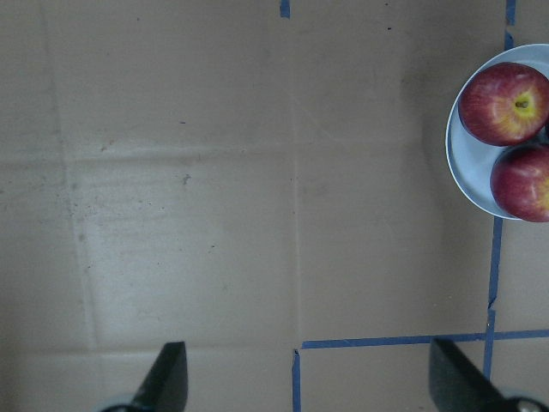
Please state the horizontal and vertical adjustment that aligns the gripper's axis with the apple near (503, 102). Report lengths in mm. right by 194 millimeters, up by 132 millimeters
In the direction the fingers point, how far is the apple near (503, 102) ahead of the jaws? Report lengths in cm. 21.9 centimeters
